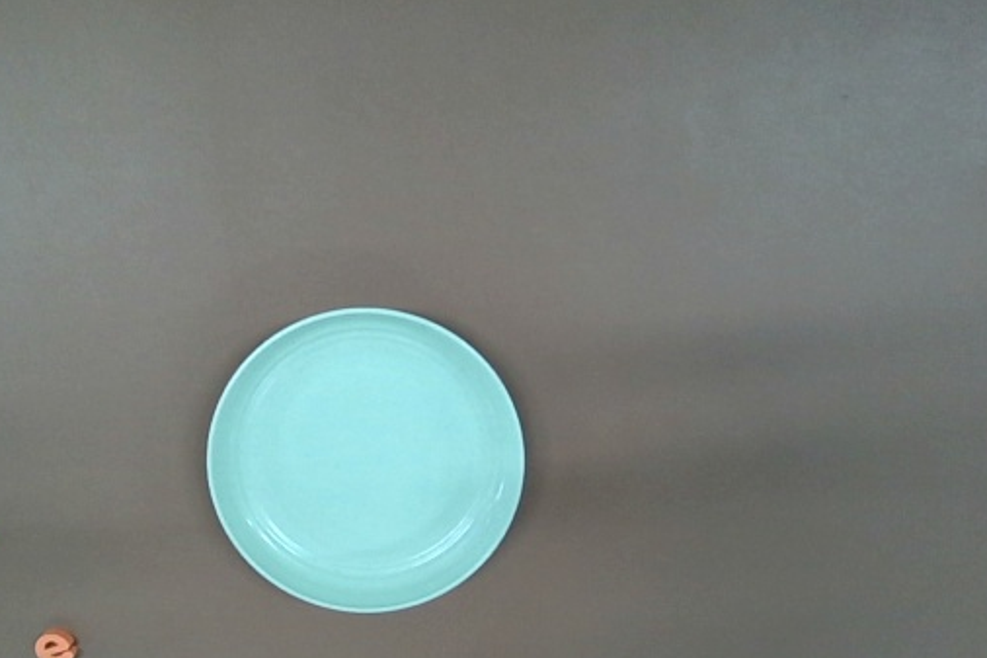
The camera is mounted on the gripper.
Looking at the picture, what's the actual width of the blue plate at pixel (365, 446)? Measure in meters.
Looks like 0.199m.
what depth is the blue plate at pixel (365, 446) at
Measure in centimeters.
Estimated at 49.1cm.
